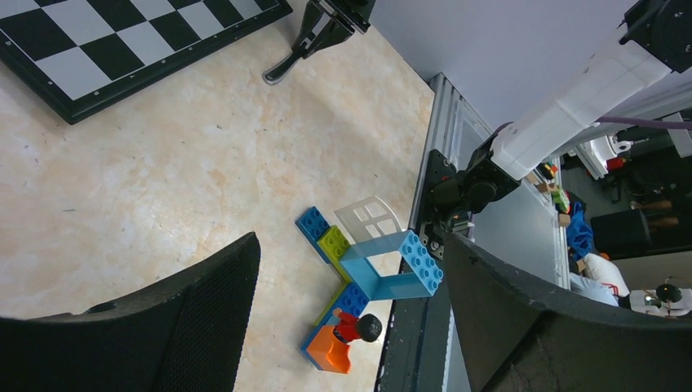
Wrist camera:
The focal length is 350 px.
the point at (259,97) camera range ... 43 centimeters
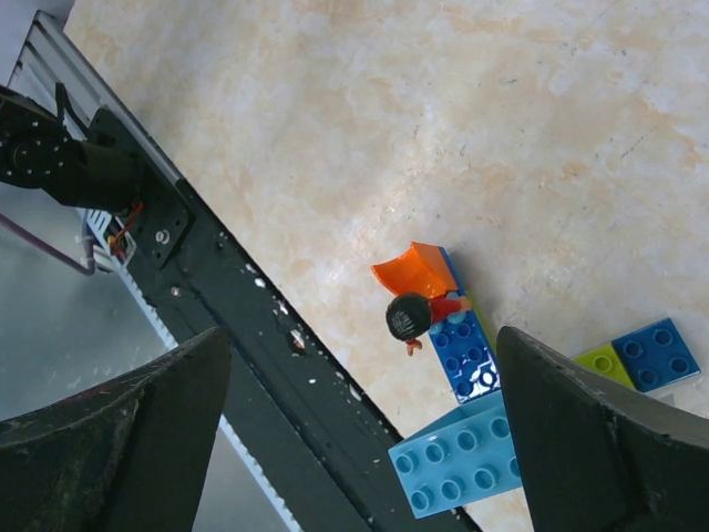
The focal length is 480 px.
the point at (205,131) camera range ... 45 centimeters
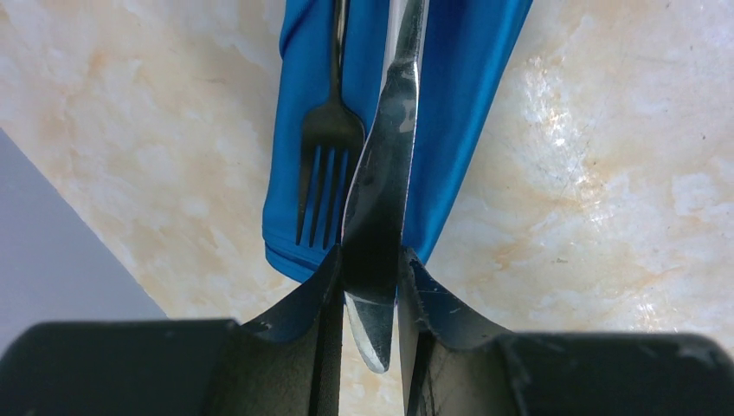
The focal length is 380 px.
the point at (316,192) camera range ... 16 centimeters
